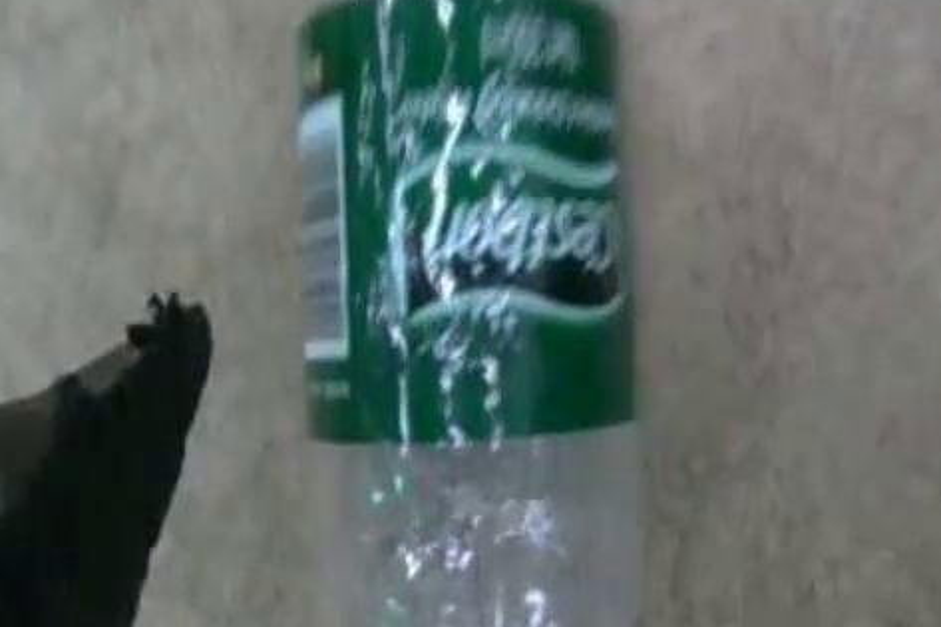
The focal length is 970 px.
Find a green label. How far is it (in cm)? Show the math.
Position in the image: (462, 217)
Edges: (304, 222), (622, 207)
Span in pixels = √((622 − 304)² + (222 − 207)²) = 318 px
Physical span ≈ 5.0 cm
Distance from the camera = focal length × physical span ÷ span in pixels = 970 × 5.0 ÷ 318 = 15.3 cm
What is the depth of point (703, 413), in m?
0.199
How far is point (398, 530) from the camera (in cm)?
14.9
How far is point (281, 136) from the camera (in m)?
0.207
